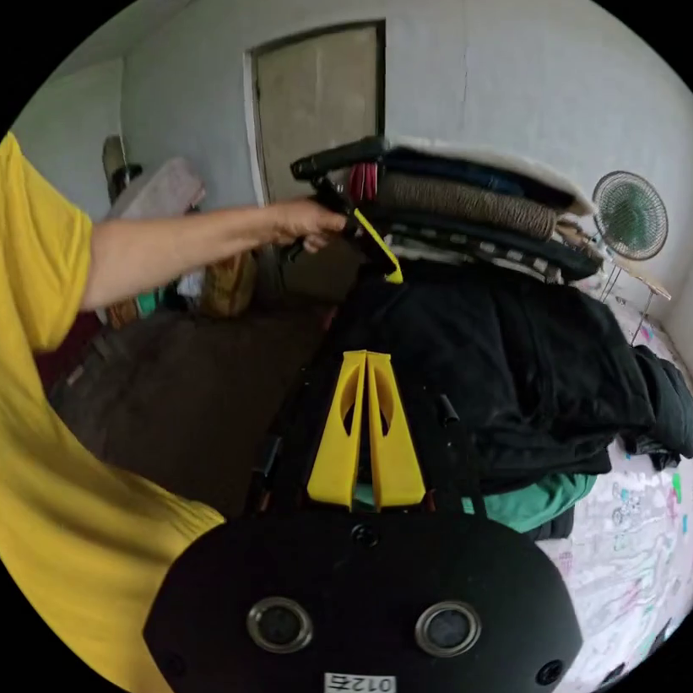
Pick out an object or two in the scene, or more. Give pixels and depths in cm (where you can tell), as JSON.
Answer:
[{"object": "black long pants", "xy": [502, 370], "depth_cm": 17.6}, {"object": "fan", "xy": [630, 215]}, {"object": "door", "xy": [318, 104]}]

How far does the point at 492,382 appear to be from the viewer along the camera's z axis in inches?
6.62

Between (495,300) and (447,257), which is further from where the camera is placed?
(447,257)

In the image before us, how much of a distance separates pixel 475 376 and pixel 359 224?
0.233 meters

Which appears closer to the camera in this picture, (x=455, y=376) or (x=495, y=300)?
(x=455, y=376)

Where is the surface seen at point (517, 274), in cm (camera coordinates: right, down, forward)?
(26.3, -11.3, 29.5)

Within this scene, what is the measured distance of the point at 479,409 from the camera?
15.6 cm

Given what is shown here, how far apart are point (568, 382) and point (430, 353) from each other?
0.429 ft

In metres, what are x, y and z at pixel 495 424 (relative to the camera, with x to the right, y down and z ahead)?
(0.112, 0.058, 0.149)

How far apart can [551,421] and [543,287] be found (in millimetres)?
215

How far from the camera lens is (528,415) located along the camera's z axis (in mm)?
149

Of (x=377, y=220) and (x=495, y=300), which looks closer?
(x=495, y=300)

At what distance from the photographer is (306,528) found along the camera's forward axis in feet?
0.143

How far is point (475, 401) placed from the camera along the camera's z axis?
0.526 ft

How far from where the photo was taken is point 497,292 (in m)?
0.253

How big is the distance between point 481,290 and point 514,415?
6.78 inches

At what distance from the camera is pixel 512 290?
0.828 ft

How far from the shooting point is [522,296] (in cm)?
24.0
